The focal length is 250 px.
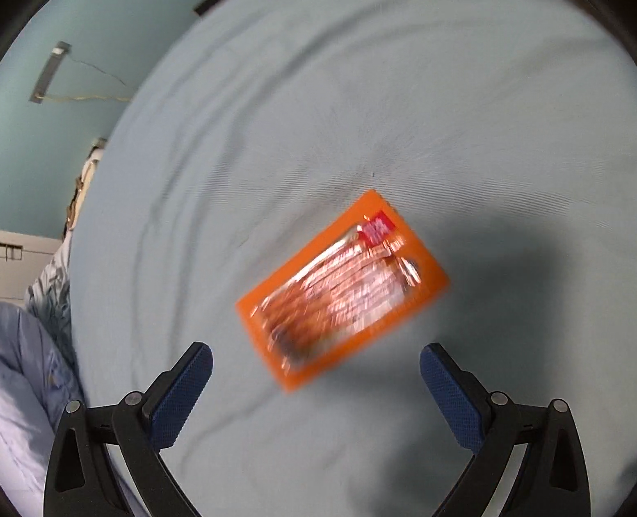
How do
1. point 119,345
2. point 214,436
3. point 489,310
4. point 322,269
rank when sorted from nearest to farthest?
point 489,310, point 322,269, point 214,436, point 119,345

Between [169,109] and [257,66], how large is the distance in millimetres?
149

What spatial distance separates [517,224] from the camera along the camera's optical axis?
10.0 centimetres

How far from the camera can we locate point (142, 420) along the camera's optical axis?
0.05 metres

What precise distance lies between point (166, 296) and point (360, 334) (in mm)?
171

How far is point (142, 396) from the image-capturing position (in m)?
0.06

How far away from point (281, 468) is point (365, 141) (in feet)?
0.75

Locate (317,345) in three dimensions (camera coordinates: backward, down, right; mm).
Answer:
(-135, 48, -1)

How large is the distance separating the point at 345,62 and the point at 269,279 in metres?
0.17

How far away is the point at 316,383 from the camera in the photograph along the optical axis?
0.13 meters

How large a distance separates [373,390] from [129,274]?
27.5 cm

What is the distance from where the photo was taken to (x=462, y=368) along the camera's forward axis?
105 millimetres

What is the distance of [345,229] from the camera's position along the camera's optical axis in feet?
0.45

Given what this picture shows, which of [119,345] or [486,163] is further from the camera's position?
[119,345]

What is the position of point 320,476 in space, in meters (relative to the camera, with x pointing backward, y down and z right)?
(-0.124, 0.146, 0.002)

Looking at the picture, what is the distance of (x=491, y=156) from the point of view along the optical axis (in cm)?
10.8

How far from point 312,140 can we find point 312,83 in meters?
0.06

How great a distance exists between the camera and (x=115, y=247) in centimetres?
25.8

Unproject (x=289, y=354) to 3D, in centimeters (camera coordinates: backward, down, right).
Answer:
(-14.2, 5.7, -1.7)

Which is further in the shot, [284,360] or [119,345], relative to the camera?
[119,345]

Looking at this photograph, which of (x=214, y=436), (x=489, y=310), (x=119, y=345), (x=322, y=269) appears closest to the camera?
(x=489, y=310)

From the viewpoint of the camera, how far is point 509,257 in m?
0.10

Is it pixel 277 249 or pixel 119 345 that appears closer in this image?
pixel 277 249
